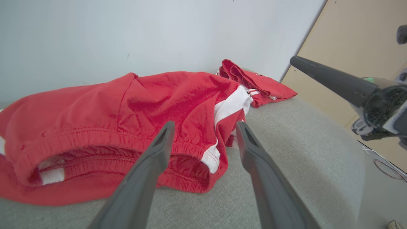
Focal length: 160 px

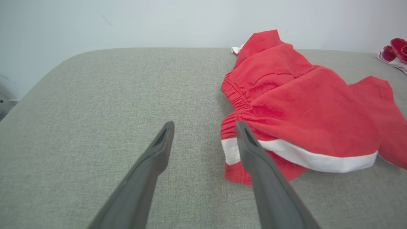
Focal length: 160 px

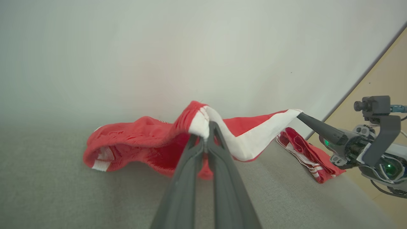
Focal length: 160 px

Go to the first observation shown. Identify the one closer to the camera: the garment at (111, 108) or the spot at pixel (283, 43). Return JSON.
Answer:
{"result": "garment at (111, 108)"}
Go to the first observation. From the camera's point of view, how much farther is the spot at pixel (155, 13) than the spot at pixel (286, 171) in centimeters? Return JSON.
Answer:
{"result_cm": 18.0}
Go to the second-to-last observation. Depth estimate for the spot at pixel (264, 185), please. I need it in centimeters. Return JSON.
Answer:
{"result_cm": 6.5}
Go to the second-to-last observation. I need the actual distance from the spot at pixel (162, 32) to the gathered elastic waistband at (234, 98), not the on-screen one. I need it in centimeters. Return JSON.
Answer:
{"result_cm": 41.6}
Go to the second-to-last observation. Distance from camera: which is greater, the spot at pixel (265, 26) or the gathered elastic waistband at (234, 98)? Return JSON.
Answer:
{"result": "spot at pixel (265, 26)"}
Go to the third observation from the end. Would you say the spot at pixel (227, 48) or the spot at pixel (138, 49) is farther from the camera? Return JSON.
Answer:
{"result": "spot at pixel (227, 48)"}
